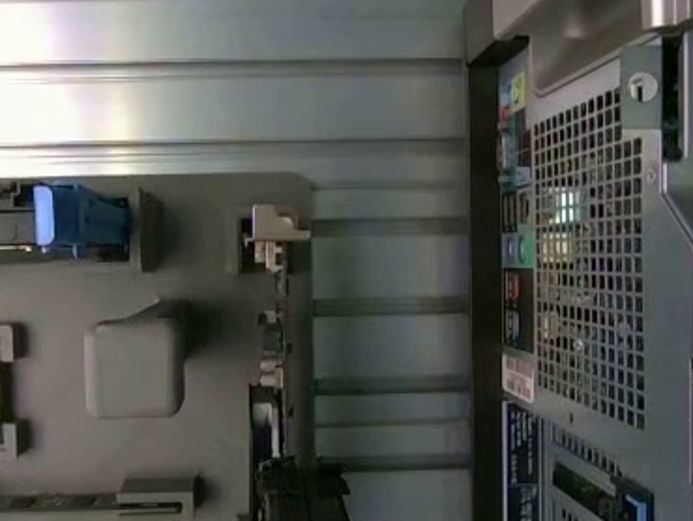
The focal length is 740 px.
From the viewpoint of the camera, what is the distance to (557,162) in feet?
0.989

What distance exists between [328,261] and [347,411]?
76mm

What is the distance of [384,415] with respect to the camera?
1.228 feet

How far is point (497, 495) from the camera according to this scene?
14.40 inches

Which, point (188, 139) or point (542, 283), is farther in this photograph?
point (188, 139)

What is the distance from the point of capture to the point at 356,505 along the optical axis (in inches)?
14.63

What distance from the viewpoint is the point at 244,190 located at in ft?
1.178

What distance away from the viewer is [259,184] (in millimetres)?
360

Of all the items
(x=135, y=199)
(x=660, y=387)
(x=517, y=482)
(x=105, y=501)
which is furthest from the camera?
(x=517, y=482)

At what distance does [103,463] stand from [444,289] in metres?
0.190

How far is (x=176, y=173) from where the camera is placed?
36.1 cm

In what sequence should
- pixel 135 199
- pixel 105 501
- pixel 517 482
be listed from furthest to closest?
1. pixel 517 482
2. pixel 105 501
3. pixel 135 199

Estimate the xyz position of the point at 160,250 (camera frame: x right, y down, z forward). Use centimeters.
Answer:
(-9.1, -0.5, 35.3)

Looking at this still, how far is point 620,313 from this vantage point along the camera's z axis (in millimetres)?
254

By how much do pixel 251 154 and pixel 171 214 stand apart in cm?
5.0

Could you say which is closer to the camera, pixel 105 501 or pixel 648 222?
pixel 648 222

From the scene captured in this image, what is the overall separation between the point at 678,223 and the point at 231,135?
0.702 ft

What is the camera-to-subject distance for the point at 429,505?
0.377m

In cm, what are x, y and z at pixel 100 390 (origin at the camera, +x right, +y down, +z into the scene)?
(-7.4, 3.9, 21.5)

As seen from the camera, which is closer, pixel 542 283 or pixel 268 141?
pixel 542 283

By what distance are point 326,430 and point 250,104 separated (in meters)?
0.167

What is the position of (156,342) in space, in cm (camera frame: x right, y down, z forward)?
(-5.7, 2.5, 21.7)

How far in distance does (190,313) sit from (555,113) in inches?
7.36
